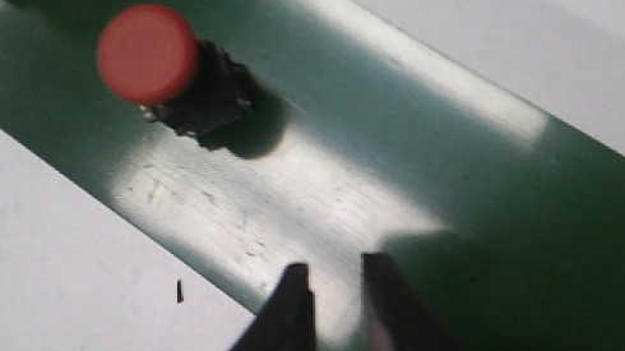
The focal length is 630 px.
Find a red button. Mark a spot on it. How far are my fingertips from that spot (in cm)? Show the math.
Where the fingertips would meet: pixel (348, 309), depth ≈ 11.7 cm
Red button: pixel (148, 46), depth ≈ 21.6 cm
Ahead = object depth - fingertip depth = 21.6 - 11.7 = 9.9 cm
Right of the fingertips ≈ -6.6 cm
Down from the fingertips ≈ -6.3 cm
Distance = √(ahead² + right² + down²) = √(9.9² + (-6.6)² + (-6.3)²) = 13.5 cm
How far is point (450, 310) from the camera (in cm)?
26.8
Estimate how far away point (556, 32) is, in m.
0.35
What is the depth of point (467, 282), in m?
0.27
